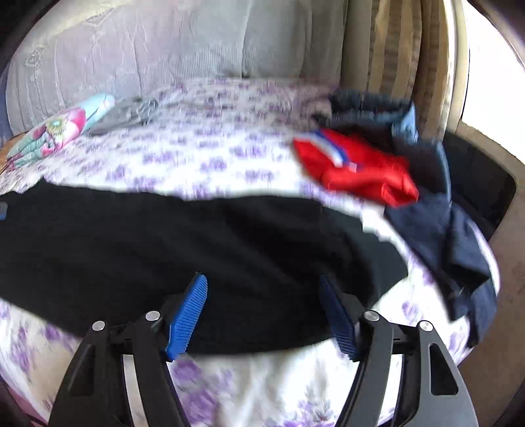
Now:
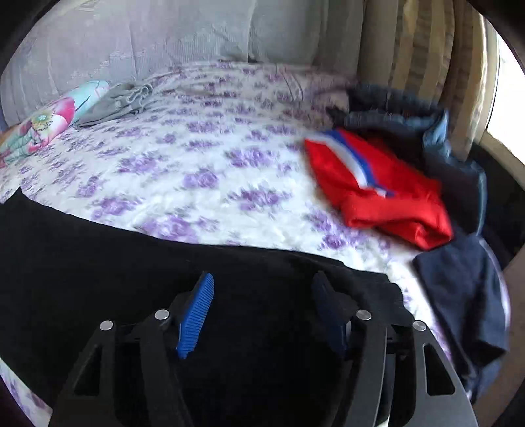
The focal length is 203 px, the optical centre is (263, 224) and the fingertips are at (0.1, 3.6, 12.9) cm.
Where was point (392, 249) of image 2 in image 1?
[365, 204]
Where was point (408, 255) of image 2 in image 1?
[379, 208]
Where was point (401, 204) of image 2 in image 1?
[369, 172]
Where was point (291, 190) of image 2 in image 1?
[283, 170]
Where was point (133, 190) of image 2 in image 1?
[160, 174]
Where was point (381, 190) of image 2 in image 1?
[353, 164]
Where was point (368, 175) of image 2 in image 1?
[344, 157]
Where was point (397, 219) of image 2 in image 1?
[366, 183]
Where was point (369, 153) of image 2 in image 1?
[346, 143]
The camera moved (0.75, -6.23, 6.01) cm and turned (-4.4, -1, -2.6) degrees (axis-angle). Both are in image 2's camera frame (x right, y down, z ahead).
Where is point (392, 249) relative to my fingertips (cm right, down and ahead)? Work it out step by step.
In image 1: (365, 204)
Lens distortion: too large to triangulate
Depth ~ 17.3 cm
Right of the camera ~ 13.1 cm
Down from the camera ~ 2.6 cm
Offset = (right, down, depth) - fingertips = (13.1, 2.6, 17.3) - (0.1, 3.6, 12.9) = (13.0, -1.0, 4.4) cm
Between the fingers? no
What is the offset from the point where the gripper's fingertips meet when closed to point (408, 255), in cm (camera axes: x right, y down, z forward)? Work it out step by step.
In image 1: (379, 208)
Lens distortion: too large to triangulate
Depth ~ 16.7 cm
Right of the camera ~ 14.8 cm
Down from the camera ~ 3.2 cm
Offset = (right, down, depth) - fingertips = (14.8, 3.2, 16.7) - (0.1, 3.6, 12.9) = (14.7, -0.4, 3.8) cm
Between the fingers? no
